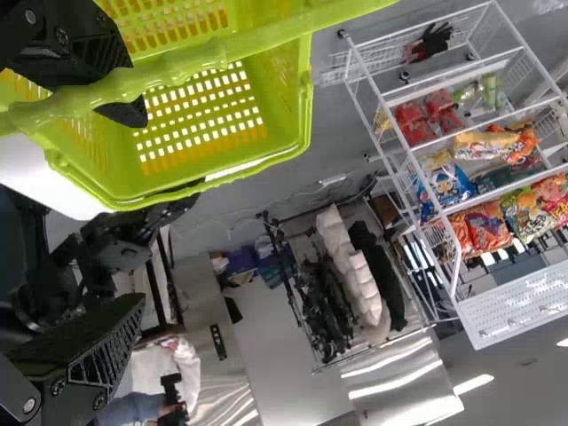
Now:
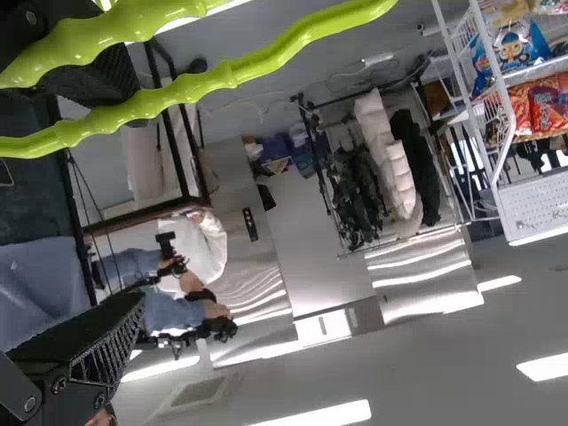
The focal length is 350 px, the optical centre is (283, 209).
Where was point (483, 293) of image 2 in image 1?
[460, 397]
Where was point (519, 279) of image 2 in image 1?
[492, 377]
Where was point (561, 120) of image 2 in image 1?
[494, 239]
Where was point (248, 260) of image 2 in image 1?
[217, 381]
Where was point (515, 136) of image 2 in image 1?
[462, 254]
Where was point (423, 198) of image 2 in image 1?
[389, 304]
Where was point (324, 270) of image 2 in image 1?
[297, 385]
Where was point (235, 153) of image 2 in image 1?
[202, 267]
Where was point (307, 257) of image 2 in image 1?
[278, 373]
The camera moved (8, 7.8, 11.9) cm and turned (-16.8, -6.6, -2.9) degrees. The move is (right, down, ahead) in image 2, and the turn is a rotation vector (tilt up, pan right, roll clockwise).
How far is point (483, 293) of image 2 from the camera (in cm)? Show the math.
Same point in image 1: (460, 397)
Lens distortion: small
Without the rotation = (460, 397) rotated by (16.8, 6.6, 2.9) degrees = (484, 296)
Shift in y = 296 - 293 = 3 px, too small to triangulate
Estimated depth: about 458.7 cm
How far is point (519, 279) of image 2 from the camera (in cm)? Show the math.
Same point in image 1: (492, 377)
Lens distortion: small
Without the rotation = (492, 377) rotated by (16.8, 6.6, 2.9) degrees = (521, 282)
Shift in y = 282 - 279 = 3 px, too small to triangulate
Estimated depth: about 470.2 cm
